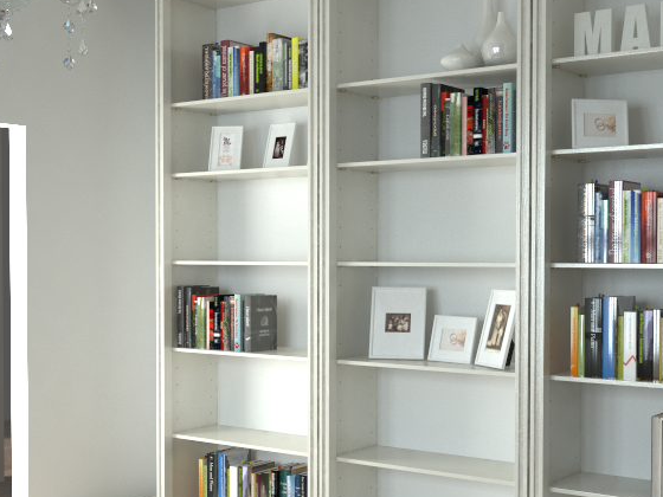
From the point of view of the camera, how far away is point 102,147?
518cm

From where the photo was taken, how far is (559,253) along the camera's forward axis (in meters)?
3.88

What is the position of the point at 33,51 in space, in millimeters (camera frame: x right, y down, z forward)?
(-1352, -895, 4870)

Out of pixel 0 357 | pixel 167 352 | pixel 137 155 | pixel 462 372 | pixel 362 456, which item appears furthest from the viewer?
pixel 0 357

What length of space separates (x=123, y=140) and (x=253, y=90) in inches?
33.2

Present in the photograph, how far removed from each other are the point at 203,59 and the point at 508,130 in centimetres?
175

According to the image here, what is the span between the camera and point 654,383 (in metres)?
3.53

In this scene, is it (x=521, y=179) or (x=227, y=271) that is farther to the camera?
(x=227, y=271)

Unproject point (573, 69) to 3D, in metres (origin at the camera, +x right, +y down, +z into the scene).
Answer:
(0.90, -0.66, 3.89)

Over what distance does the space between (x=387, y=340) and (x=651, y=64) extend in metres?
1.52

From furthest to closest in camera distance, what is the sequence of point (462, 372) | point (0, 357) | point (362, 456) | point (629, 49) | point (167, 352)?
point (0, 357) > point (167, 352) > point (362, 456) > point (462, 372) > point (629, 49)

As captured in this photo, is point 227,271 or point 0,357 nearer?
point 227,271

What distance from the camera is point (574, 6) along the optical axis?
3984 mm

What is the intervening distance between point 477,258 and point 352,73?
952mm

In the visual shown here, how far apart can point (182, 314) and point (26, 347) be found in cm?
72

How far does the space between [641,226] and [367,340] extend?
1.42 metres

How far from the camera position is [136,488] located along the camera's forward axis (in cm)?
533

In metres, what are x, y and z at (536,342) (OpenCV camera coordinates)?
(0.74, 0.34, 3.76)

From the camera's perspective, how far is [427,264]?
4.09m

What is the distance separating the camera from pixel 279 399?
4.98m

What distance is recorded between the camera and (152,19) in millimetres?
5443

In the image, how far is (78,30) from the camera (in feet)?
16.7

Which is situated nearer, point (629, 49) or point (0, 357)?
point (629, 49)
